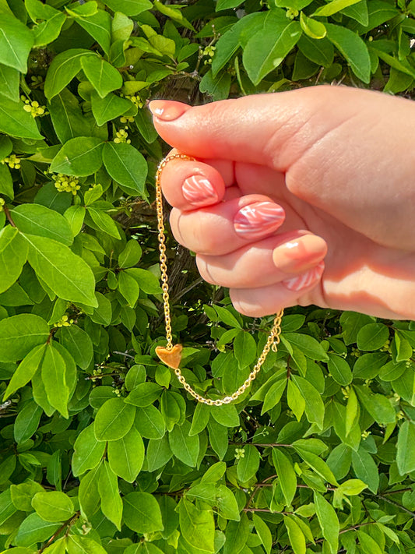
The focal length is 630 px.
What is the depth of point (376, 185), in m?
0.182
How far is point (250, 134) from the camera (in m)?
0.177
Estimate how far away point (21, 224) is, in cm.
17.9
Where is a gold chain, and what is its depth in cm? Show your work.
Location: (172, 350)
Endpoints: (158, 167), (230, 401)
Span in the image = sqrt((230 - 158)^2 + (401 - 167)^2) = 245 px
Real span: about 8.2 cm
Depth = focal length * real span / span in the image = 630 * 8.2 / 245 = 21.1 cm
